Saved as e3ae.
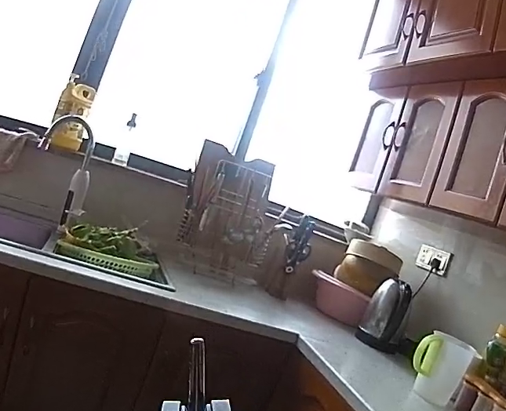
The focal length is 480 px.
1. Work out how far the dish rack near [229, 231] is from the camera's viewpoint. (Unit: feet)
5.2
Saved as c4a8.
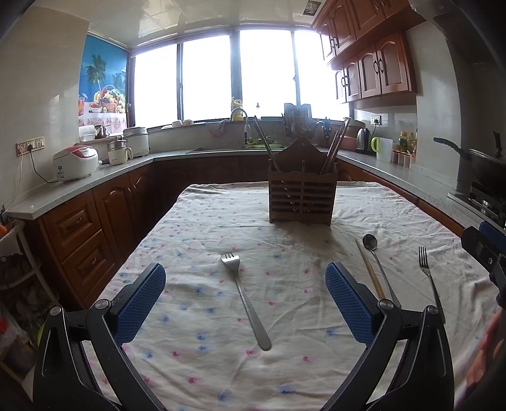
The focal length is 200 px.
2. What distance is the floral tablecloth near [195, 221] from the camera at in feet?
1.5
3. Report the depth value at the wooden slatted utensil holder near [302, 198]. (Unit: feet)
1.3
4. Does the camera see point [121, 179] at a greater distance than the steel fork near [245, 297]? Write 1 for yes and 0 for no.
1
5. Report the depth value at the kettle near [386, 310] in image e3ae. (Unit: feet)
4.7
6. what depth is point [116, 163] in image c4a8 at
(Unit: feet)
4.2
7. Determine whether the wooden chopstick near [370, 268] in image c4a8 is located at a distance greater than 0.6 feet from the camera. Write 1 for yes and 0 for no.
1
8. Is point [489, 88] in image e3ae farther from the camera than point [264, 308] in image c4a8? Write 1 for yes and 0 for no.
1
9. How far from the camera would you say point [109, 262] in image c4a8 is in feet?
3.0
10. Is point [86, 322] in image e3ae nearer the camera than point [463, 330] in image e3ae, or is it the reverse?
point [86, 322] in image e3ae
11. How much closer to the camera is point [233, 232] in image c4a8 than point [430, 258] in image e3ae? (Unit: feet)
4.3
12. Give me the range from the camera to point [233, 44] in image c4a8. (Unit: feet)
5.4
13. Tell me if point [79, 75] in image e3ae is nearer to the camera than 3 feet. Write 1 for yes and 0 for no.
0
